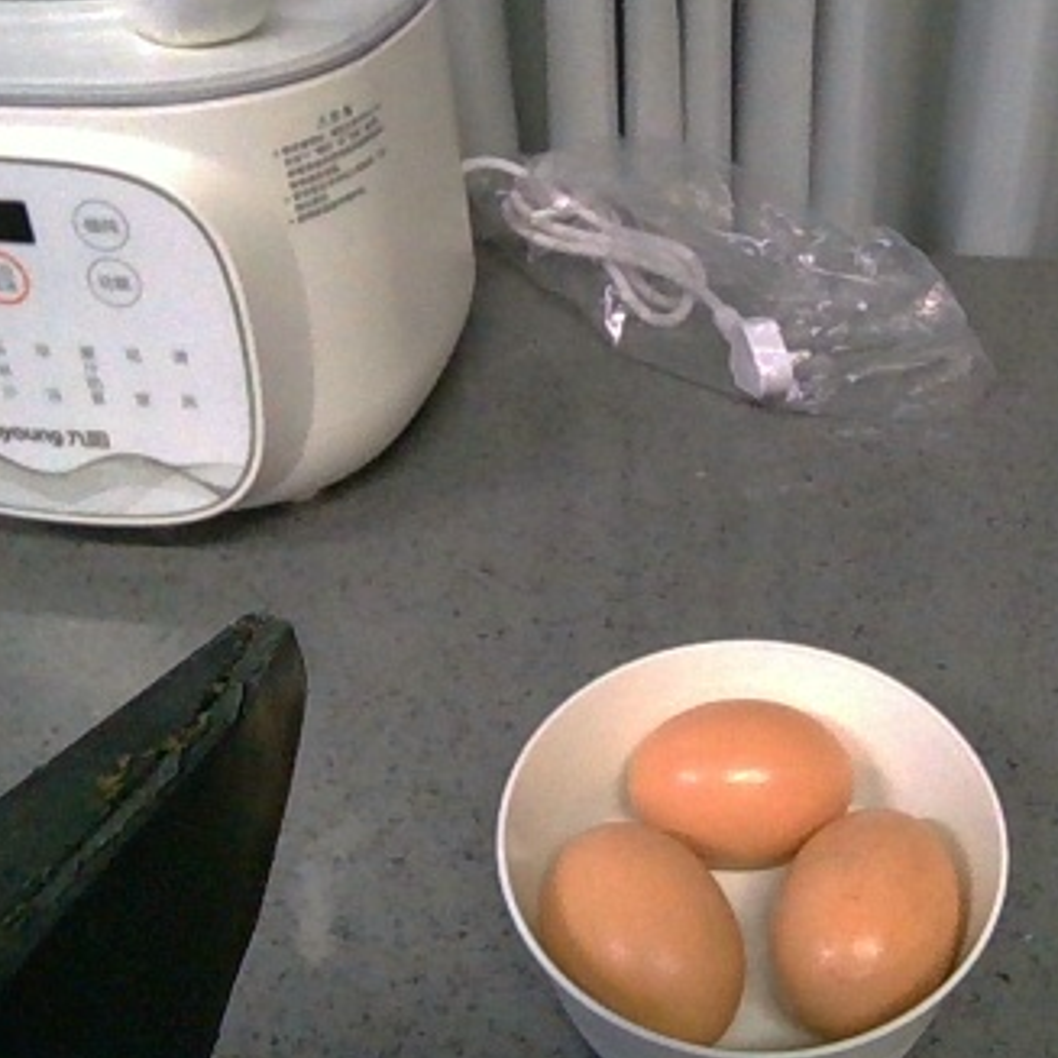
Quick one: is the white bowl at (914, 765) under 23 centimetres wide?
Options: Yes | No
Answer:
Yes
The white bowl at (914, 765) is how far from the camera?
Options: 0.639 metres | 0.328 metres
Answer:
0.328 metres
